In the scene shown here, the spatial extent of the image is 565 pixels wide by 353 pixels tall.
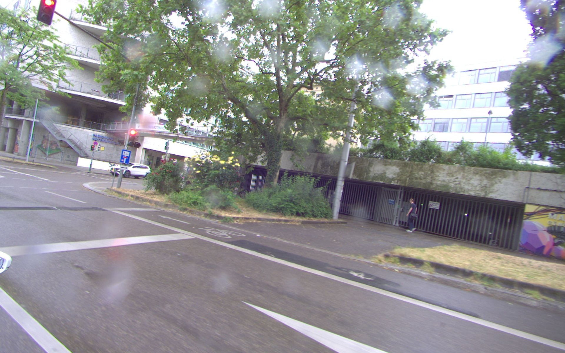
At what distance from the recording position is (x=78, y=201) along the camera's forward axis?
10.1 meters

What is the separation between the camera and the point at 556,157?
9105 millimetres

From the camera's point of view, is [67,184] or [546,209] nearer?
[546,209]

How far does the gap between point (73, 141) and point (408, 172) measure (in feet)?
133

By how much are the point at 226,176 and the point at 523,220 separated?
15.1 meters

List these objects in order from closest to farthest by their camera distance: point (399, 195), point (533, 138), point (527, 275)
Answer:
point (527, 275) < point (533, 138) < point (399, 195)

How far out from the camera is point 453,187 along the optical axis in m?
16.3

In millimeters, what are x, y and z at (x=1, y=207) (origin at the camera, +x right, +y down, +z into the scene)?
(-7104, 557, 7300)

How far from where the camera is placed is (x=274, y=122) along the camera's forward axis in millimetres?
19716

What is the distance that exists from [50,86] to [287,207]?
106 ft

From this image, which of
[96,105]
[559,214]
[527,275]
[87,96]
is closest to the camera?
[527,275]

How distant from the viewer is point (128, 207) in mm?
10377

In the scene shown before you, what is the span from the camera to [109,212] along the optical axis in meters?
8.81

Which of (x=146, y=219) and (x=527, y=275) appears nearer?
(x=527, y=275)

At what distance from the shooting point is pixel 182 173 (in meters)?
14.1

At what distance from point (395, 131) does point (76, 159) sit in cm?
4114

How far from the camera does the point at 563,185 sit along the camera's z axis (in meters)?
13.6

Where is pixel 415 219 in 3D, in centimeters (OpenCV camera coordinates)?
(746, 189, 1649)

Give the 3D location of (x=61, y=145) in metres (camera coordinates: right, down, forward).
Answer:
(-28.79, -4.87, 37.65)

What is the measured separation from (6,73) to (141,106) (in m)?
15.9

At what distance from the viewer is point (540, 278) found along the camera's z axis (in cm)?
652

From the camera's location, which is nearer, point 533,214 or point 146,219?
point 146,219

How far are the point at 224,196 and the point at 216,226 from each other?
2.95 metres
